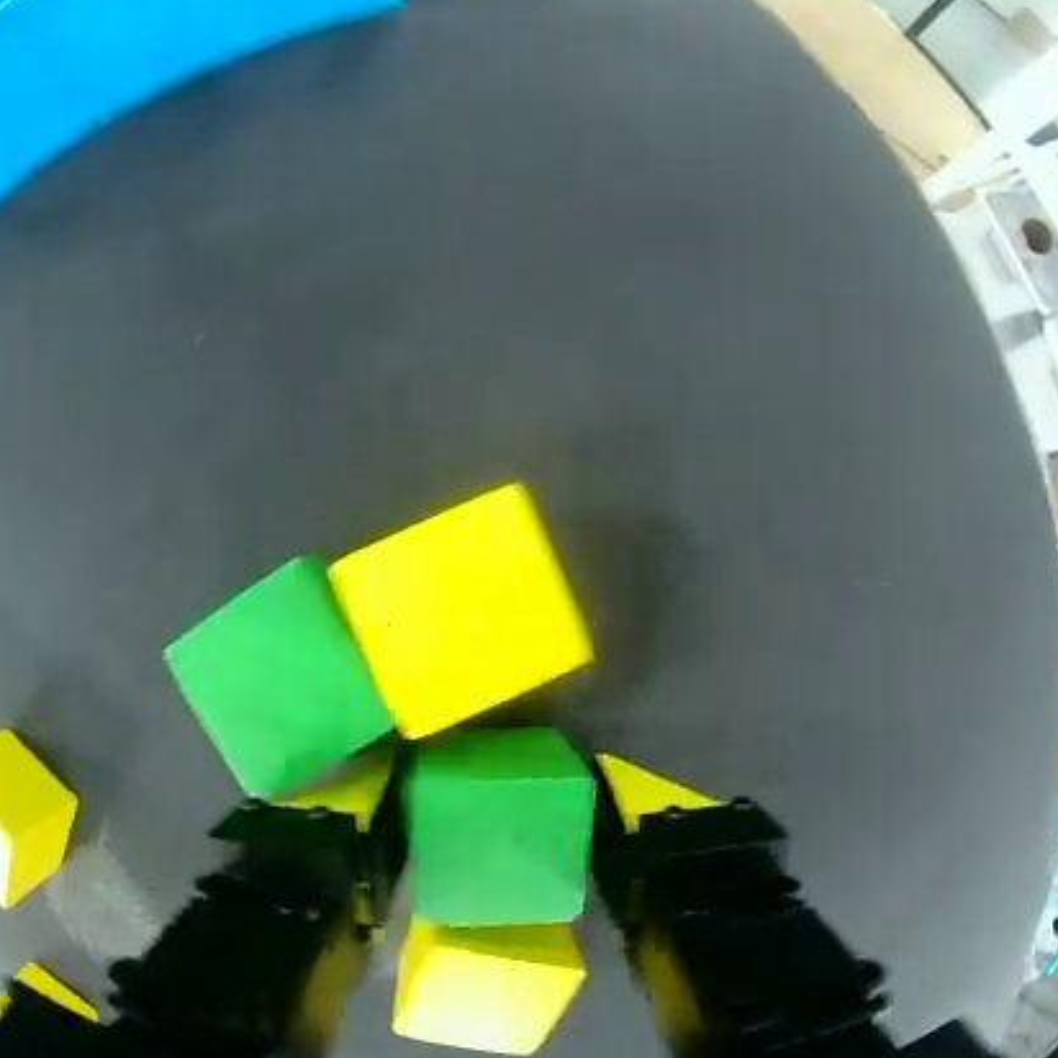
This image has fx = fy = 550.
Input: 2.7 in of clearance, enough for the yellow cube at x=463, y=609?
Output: yes
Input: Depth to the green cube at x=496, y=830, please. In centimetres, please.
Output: 8.2
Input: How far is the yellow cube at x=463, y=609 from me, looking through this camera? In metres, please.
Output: 0.078
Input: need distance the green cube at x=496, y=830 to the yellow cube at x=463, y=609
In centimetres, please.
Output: 3.8
